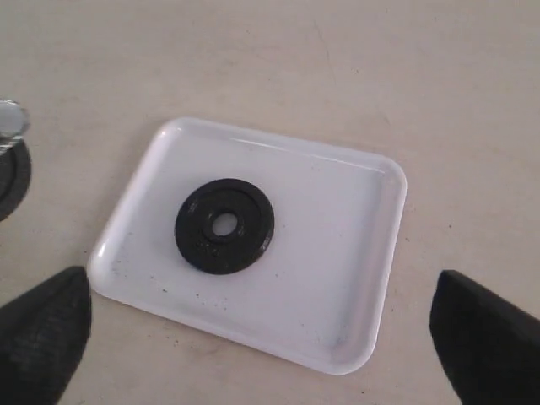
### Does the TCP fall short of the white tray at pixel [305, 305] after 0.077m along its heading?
yep

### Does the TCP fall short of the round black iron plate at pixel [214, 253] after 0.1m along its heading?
yep

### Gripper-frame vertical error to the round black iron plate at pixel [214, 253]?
Move 0.113m down.

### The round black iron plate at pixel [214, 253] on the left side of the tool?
yep

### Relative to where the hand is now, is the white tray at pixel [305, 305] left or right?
The answer is right.

